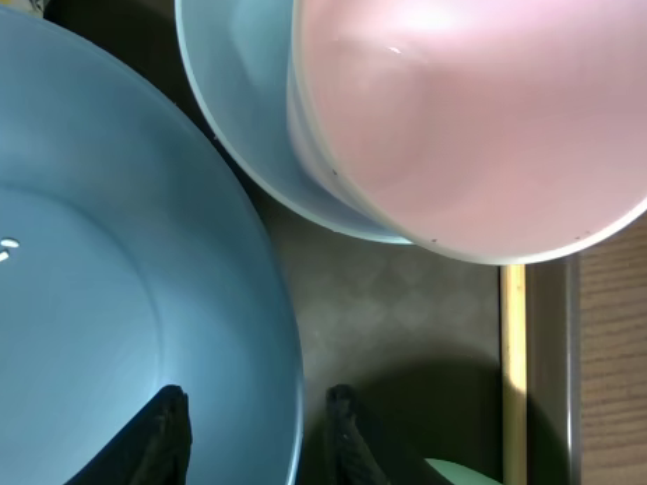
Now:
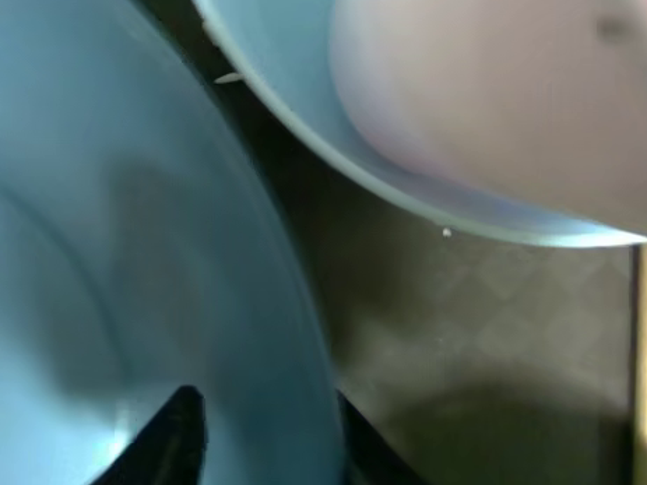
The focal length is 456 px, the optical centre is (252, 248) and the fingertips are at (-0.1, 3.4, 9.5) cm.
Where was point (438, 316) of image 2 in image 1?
[365, 296]
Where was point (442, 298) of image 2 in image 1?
[368, 283]
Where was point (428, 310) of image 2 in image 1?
[359, 292]
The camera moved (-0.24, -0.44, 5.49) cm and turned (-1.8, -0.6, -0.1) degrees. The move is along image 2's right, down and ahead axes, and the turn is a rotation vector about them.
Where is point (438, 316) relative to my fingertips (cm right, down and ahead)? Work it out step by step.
In image 1: (365, 296)
Lens distortion: small
Corrected for the turn = (365, 296) rotated by (1.8, 0.6, 0.1) degrees = (370, 282)
Shift in x = 370 − 438 = -68 px
Pixels from centre = 370 − 252 = 118 px
Depth = (focal length × move right − pixels from centre × move ahead) ÷ shift = (456 × (-0.24) − 118 × 5.49) ÷ (-68) = (-109.44 − 647.82) ÷ (-68) = -757.26 ÷ (-68) = 11.1 cm
Right of the camera = (x − centre x) × depth ÷ focal length = (438 − 252) × 11.1 ÷ 456 = 4.5 cm
Down from the camera = (y − centre y) × depth ÷ focal length = (316 − 248) × 11.1 ÷ 456 = 1.7 cm
Offset = (right, down, depth) − fingertips = (4.5, 1.7, 11.1) − (-0.1, 3.4, 9.5) = (4.6, -1.7, 1.6) cm
Would the fingertips close on that exact spot? no
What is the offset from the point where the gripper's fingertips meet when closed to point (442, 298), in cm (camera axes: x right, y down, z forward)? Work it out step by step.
In image 1: (368, 283)
Lens distortion: small
Corrected for the turn = (368, 283) rotated by (1.8, 0.6, 0.1) degrees = (373, 269)
Shift in x = 373 − 442 = -69 px
Pixels from centre = 373 − 252 = 121 px
Depth = (focal length × move right − pixels from centre × move ahead) ÷ shift = (456 × (-0.24) − 121 × 5.49) ÷ (-69) = (-109.44 − 664.29) ÷ (-69) = -773.73 ÷ (-69) = 11.2 cm
Right of the camera = (x − centre x) × depth ÷ focal length = (442 − 252) × 11.2 ÷ 456 = 4.7 cm
Down from the camera = (y − centre y) × depth ÷ focal length = (298 − 248) × 11.2 ÷ 456 = 1.2 cm
Offset = (right, down, depth) − fingertips = (4.7, 1.2, 11.2) − (-0.1, 3.4, 9.5) = (4.8, -2.2, 1.7) cm
Would the fingertips close on that exact spot? no
